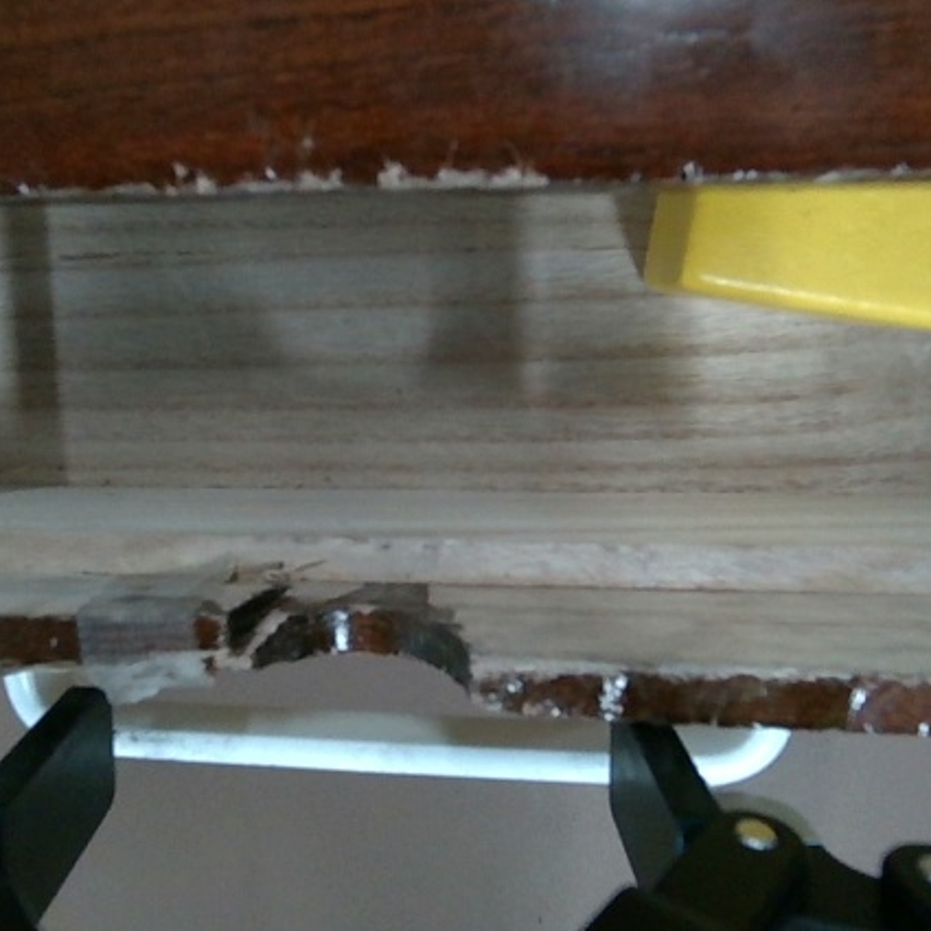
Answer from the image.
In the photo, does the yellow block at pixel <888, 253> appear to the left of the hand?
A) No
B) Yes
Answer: A)
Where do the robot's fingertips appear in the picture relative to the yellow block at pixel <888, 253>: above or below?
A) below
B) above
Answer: A)
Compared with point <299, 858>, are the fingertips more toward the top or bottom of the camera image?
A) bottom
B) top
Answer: B)
